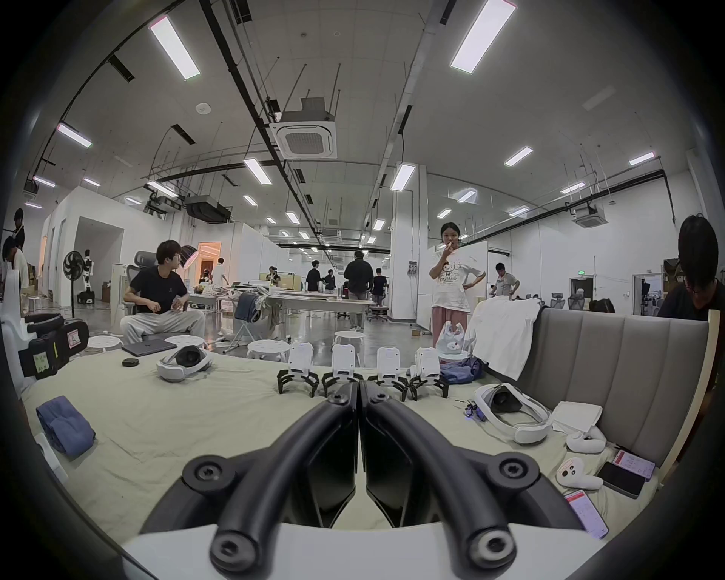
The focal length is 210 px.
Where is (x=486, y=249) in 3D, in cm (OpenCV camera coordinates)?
(194.9, -64.0, 299.0)

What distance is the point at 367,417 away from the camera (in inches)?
3.21

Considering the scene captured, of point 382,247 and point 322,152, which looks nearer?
point 322,152

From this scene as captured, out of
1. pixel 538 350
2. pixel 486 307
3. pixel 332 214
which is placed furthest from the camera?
pixel 332 214

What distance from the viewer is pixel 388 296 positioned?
6.441 m

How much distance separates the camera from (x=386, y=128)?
4554 mm

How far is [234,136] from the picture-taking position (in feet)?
14.028

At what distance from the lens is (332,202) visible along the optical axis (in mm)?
8104

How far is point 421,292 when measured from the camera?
5.650 meters

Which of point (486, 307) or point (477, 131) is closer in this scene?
point (486, 307)

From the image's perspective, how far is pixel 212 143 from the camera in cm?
433.2

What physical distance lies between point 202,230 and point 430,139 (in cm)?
800.7

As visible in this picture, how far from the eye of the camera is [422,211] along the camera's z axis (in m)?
6.268

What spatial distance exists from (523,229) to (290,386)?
29.063 feet

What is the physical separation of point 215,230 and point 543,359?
851.1cm

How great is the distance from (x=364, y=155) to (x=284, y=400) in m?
6.881

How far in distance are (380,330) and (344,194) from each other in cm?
529.4

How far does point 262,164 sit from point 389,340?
4.743 m

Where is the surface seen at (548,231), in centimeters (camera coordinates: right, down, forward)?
(619.3, -196.5, 524.0)

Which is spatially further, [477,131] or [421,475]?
[477,131]

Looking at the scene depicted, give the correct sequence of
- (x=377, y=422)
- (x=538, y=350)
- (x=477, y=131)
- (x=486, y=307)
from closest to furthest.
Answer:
1. (x=377, y=422)
2. (x=538, y=350)
3. (x=486, y=307)
4. (x=477, y=131)

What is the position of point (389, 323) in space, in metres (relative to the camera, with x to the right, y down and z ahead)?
(0.744, 0.943, 6.036)

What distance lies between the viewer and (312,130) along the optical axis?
8.706 ft
